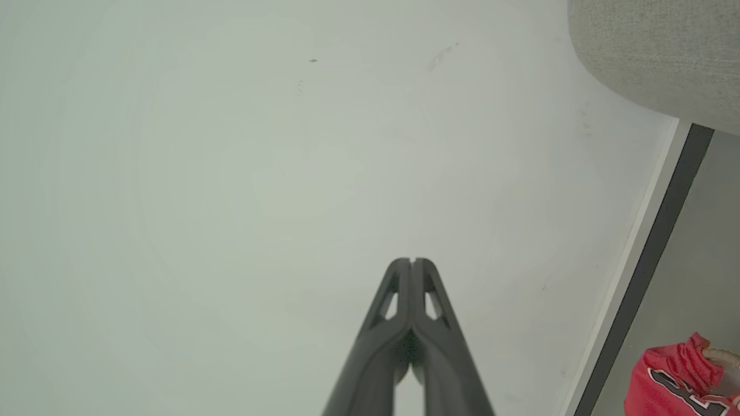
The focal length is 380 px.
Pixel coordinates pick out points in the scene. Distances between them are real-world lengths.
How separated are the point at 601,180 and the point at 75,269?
871 millimetres

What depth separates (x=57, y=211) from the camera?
2.087ft

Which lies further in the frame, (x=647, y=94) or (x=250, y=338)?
(x=250, y=338)

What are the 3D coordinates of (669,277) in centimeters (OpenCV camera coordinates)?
(52.9, 12.1, 59.5)

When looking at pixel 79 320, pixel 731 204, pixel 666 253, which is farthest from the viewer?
pixel 79 320

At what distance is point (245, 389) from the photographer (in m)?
0.746

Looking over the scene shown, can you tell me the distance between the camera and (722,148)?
519 mm

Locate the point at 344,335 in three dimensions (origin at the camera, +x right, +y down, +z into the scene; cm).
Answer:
(-4.8, 23.5, 68.4)

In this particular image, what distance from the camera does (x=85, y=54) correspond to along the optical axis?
21.88 inches

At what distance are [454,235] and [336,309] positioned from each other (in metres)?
0.247

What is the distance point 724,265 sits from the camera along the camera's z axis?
0.489m

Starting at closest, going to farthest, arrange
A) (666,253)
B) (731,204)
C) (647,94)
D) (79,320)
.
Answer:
(647,94) < (731,204) < (666,253) < (79,320)

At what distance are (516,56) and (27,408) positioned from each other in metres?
1.134

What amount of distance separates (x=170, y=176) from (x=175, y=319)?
0.868ft

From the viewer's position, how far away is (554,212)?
1.907 ft

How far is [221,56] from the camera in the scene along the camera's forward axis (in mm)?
542

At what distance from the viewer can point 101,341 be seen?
72.2cm

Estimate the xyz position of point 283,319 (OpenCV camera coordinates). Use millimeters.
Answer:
(-155, 202, 682)

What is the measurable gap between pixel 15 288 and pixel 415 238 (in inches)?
27.25

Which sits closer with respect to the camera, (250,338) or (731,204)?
(731,204)

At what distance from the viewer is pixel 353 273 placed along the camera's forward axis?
2.100ft

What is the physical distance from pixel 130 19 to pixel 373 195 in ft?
1.266

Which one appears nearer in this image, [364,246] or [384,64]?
[384,64]
